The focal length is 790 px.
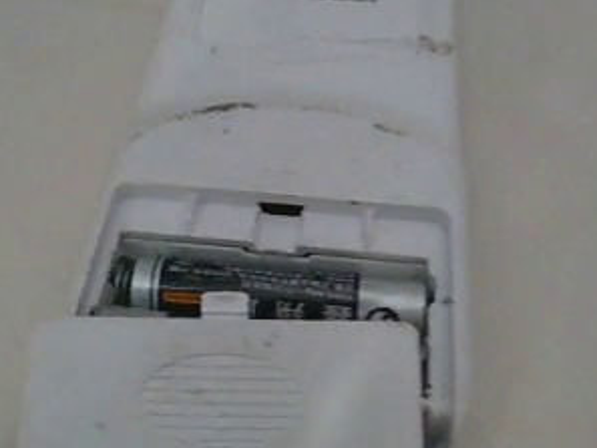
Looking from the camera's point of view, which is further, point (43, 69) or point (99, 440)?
point (43, 69)

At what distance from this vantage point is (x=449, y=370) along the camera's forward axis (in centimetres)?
10.5

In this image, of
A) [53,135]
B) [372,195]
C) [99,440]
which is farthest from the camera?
[53,135]

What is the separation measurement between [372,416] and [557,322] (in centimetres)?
4.5

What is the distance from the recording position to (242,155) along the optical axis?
0.12 m

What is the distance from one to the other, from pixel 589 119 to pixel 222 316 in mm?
89

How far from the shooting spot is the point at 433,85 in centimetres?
13.6

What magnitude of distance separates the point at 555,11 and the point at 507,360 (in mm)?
91

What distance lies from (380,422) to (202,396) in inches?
0.87

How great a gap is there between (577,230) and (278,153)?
0.06 meters

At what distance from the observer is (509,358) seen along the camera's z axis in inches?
4.77

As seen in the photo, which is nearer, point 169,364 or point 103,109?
point 169,364

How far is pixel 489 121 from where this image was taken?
15.4 cm

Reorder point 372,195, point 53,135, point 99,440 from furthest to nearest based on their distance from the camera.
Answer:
point 53,135 → point 372,195 → point 99,440

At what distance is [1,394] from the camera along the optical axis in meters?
0.11

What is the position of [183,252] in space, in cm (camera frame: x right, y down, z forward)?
(-1.7, 0.4, 11.4)

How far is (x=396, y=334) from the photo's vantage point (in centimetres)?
10.0

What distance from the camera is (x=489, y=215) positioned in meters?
0.14

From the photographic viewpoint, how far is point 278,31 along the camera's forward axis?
0.478 feet

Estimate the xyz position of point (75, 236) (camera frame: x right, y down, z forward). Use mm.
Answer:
(-38, 2, 134)

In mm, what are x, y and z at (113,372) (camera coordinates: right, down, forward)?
(-23, 19, 97)

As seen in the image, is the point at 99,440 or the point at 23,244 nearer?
the point at 99,440

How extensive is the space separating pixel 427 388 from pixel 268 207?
3.4 centimetres
